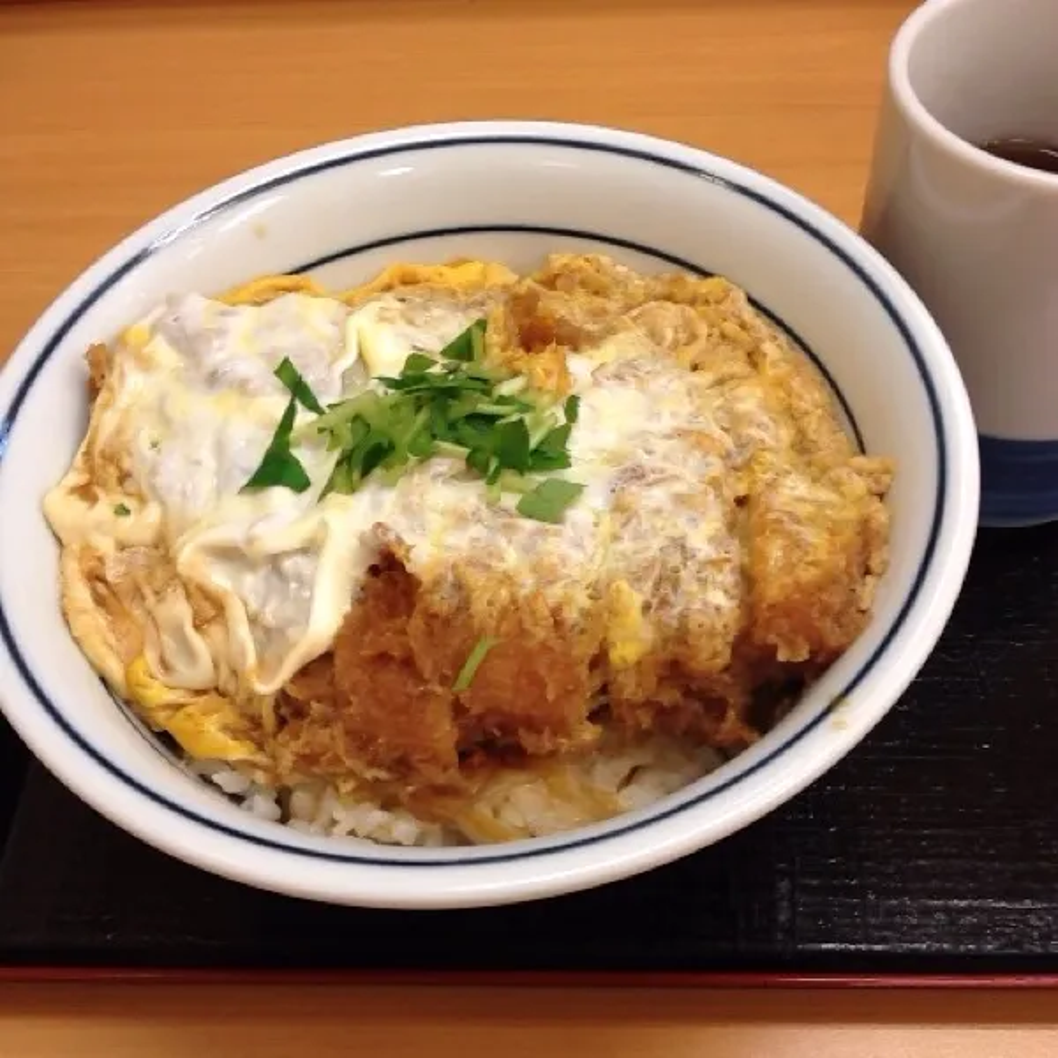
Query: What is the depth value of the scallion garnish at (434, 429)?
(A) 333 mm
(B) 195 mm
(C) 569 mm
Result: (A)
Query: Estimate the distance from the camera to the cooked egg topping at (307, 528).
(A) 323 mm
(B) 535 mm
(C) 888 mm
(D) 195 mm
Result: (A)
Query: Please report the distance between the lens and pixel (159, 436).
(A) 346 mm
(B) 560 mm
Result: (A)
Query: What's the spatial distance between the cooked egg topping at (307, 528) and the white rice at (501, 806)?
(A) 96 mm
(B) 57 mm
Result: (B)
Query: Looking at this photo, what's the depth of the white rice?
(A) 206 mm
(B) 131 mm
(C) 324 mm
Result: (C)
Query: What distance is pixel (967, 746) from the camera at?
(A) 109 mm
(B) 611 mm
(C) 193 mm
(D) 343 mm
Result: (D)
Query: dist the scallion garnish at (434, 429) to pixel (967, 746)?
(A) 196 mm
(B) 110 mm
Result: (B)
